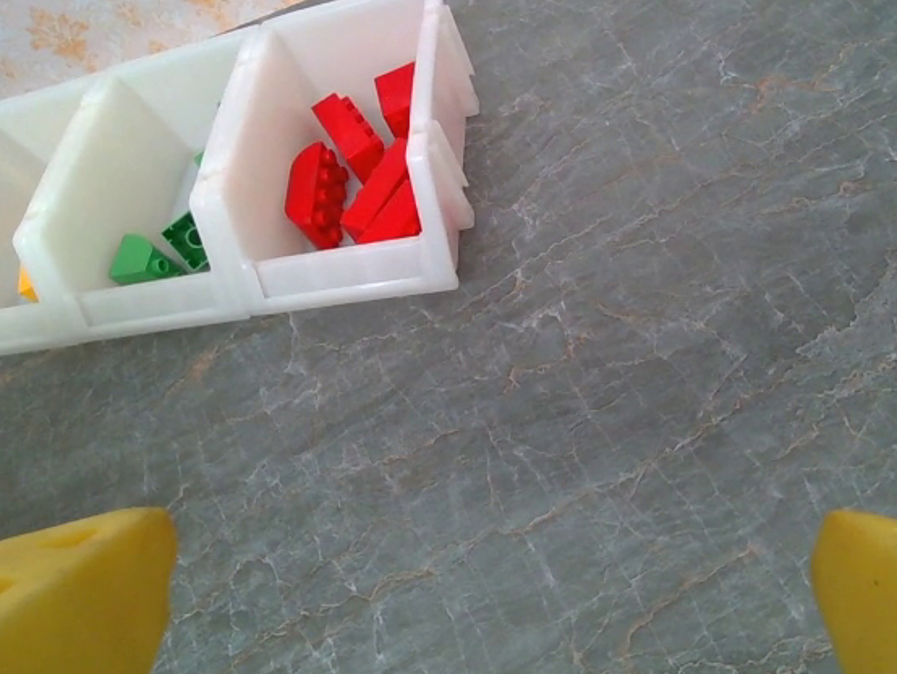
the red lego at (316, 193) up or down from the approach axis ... down
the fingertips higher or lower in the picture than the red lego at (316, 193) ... lower
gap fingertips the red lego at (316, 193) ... 30.5cm
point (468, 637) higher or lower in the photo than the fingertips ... lower
